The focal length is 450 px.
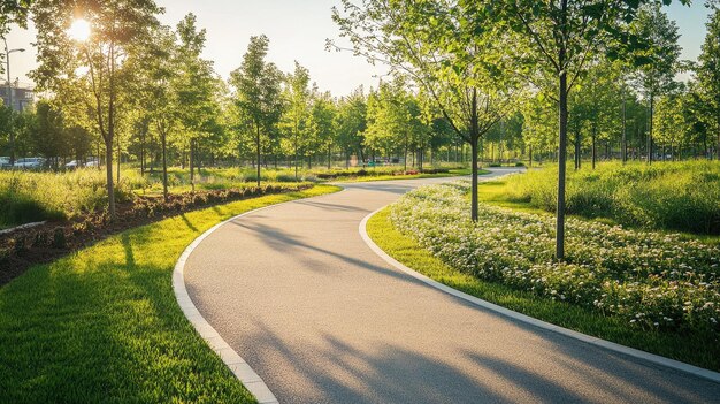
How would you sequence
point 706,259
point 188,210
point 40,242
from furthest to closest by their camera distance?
point 188,210 > point 40,242 > point 706,259

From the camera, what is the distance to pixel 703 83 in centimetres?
2273

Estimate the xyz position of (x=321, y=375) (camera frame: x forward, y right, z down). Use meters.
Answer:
(4.09, -0.35, 1.59)

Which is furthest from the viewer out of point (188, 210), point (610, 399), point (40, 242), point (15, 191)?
point (188, 210)

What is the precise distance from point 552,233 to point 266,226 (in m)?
7.81

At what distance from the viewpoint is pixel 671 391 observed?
369 centimetres

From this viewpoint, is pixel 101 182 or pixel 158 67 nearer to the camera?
pixel 158 67

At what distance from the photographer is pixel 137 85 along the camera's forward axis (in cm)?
1398

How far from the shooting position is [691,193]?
12102 mm

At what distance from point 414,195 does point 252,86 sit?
1185 centimetres

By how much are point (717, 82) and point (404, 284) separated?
23184 mm

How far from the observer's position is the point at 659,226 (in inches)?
453

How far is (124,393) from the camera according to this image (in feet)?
12.2

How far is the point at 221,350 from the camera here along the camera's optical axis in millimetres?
4684

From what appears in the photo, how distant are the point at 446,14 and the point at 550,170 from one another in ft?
49.9

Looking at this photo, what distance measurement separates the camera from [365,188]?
27.2 m

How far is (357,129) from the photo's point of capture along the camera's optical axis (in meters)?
63.2

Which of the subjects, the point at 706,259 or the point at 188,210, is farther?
the point at 188,210

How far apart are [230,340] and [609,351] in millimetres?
4002

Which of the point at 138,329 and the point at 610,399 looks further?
the point at 138,329

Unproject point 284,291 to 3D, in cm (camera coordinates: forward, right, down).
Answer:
(684, -116, 138)

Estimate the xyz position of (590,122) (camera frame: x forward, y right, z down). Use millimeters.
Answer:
(30734, 15886, -5467)

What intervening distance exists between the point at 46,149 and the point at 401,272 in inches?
1737
